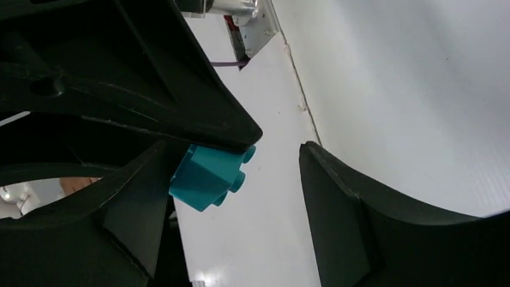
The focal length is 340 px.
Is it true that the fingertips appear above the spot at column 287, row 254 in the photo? Yes.
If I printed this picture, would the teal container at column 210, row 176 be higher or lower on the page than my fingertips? In the picture, the teal container at column 210, row 176 appears lower than the fingertips.
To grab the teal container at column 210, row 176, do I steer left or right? I'm going with left.
